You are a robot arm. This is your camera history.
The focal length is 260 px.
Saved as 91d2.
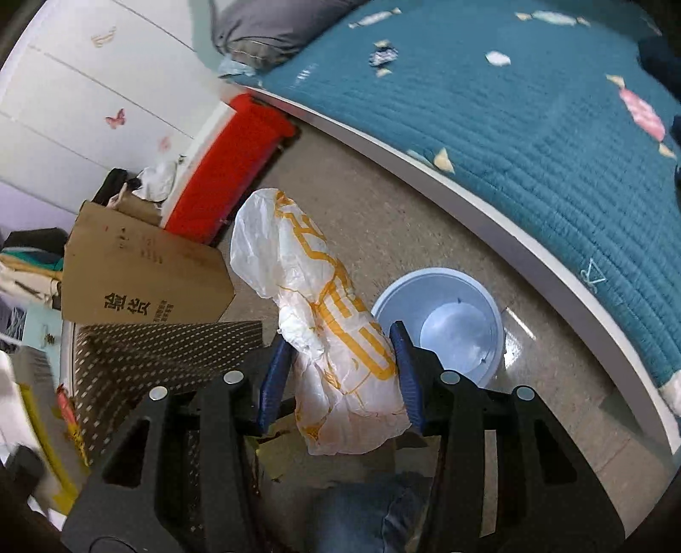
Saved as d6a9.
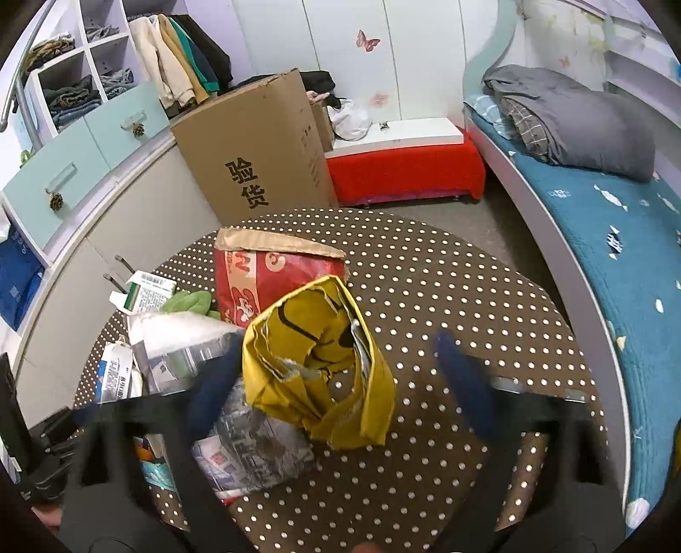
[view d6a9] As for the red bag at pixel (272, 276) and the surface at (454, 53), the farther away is the surface at (454, 53).
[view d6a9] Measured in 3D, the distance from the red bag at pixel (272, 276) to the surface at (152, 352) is 10.8 cm.
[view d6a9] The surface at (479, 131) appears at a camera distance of 108.7 cm.
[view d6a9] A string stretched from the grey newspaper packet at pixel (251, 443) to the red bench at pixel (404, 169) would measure 123.8 cm.
